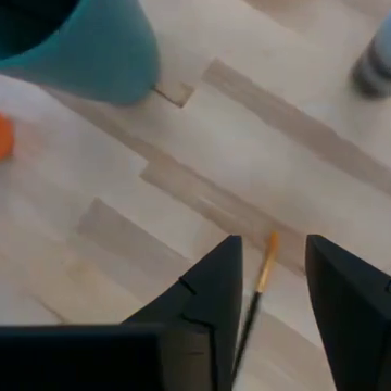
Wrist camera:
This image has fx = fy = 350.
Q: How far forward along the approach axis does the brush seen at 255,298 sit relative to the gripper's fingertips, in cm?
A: About 11.2 cm.
